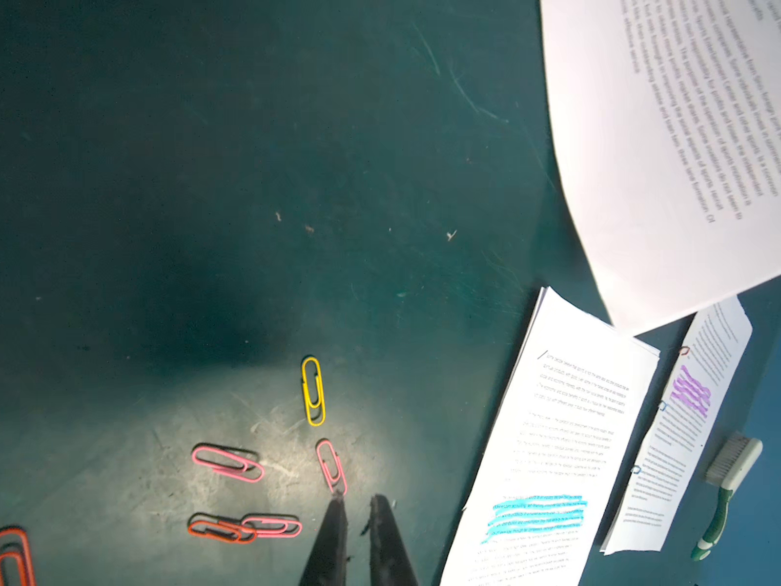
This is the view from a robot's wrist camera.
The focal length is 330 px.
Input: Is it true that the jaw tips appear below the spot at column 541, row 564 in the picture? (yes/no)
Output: no
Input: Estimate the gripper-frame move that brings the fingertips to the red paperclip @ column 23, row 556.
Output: 10.6 cm left, 2.1 cm down and 0.2 cm back
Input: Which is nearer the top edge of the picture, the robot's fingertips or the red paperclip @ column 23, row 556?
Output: the robot's fingertips
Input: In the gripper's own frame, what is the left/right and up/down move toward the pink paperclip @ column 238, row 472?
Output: 4.8 cm left and 2.3 cm down
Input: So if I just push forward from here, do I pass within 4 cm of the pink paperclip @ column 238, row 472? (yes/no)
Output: no
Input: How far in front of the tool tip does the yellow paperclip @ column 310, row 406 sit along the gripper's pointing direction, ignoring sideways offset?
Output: 4.8 cm
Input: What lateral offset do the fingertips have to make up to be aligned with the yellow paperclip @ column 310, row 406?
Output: 2.0 cm left
